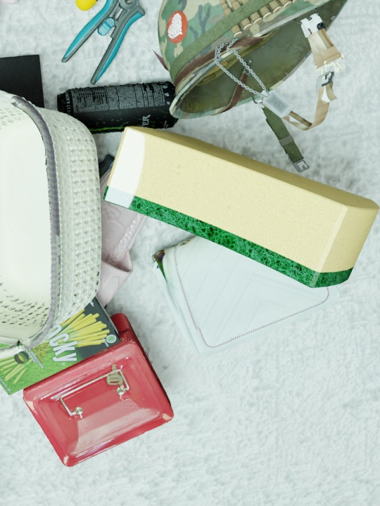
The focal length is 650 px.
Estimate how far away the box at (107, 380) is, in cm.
81.5
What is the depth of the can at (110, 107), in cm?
73.6
